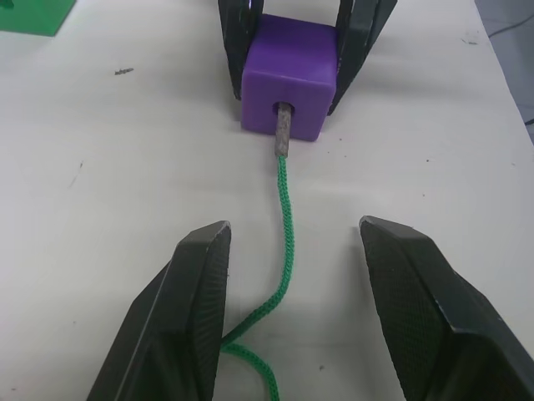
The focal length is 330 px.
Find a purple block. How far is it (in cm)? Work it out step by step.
Position in the image: (292, 60)
Opposite edges: (244, 70), (335, 86)
Span in pixels = sqrt((335 - 244)**2 + (86 - 70)**2) = 92 px
Actual span ~ 2.7 cm
Depth = focal length * actual span / span in pixels = 330 * 2.7 / 92 = 9.7 cm
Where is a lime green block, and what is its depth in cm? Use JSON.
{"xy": [37, 17], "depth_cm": 13.5}
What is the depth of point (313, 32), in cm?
10.7
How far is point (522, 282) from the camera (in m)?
0.098
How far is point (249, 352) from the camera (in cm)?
8.4
